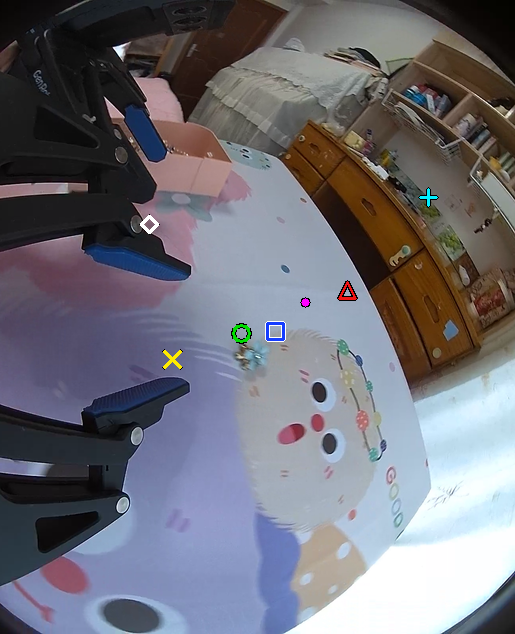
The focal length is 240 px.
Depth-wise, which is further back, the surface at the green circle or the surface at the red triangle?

surface at the red triangle

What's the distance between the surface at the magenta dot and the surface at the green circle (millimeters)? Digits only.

82

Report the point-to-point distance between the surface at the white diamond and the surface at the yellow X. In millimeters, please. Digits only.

121

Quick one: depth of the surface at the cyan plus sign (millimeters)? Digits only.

857

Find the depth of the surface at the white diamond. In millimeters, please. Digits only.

184

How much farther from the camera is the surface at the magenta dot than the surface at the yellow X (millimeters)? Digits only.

79

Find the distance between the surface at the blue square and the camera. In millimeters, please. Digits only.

190

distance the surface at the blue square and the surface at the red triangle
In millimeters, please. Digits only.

140

